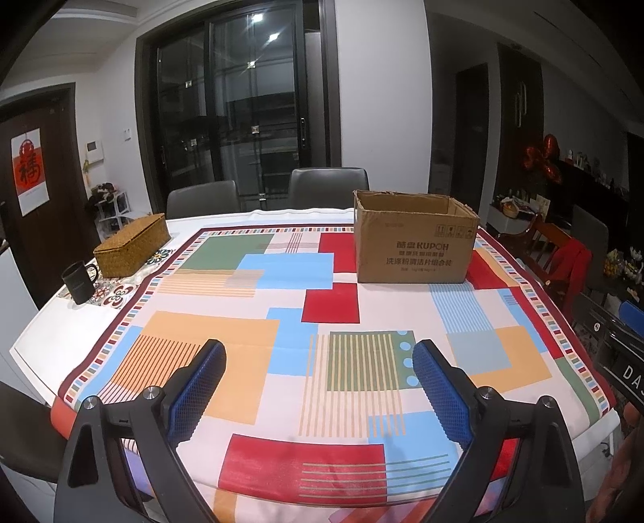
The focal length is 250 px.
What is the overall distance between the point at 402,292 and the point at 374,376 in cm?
19.8

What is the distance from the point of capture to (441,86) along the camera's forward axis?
8.681 ft

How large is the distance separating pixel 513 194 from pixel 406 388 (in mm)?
2847

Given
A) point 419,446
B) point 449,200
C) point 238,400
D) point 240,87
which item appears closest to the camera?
point 419,446

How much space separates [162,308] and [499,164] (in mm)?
2969

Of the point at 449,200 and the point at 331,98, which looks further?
the point at 331,98

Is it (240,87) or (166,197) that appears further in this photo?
(166,197)

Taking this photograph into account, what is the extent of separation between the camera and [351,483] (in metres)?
0.19

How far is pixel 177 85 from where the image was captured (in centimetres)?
128.3

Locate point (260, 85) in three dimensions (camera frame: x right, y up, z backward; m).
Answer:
(-0.399, 1.288, -1.300)

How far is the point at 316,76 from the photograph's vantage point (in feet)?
4.09

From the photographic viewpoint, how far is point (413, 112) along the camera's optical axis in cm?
124.5

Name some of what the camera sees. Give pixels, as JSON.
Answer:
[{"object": "dark glass sliding door", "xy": [242, 101]}]

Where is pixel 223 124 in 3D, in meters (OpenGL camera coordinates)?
(-0.696, 1.087, -1.463)

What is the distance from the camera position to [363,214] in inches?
16.02

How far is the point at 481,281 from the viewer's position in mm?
471

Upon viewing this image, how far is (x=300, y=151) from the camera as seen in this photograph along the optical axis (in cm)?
153.5

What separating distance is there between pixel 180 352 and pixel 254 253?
334 mm
